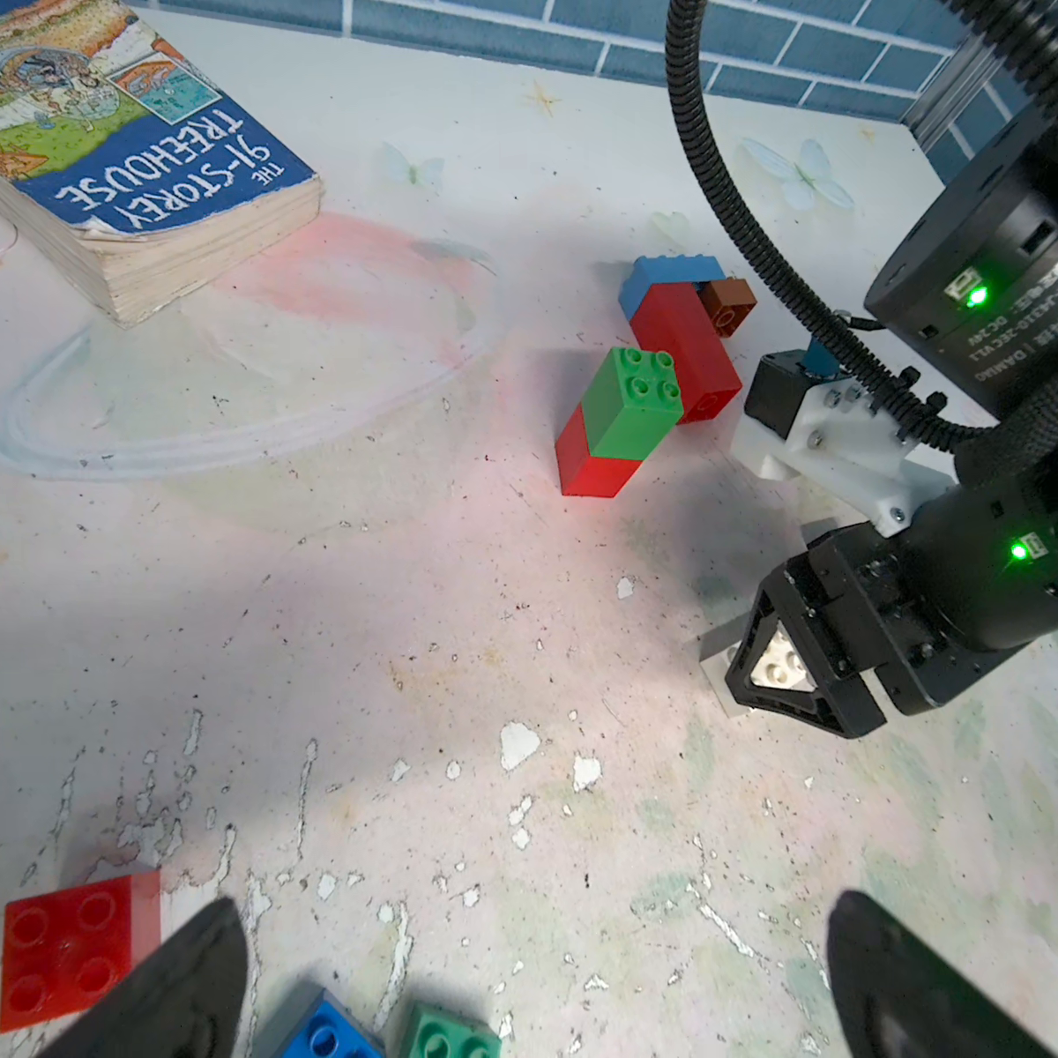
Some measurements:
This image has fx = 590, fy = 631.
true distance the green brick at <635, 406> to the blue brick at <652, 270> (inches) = 6.0
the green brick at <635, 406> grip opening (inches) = 1.9
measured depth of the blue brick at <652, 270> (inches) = 14.8
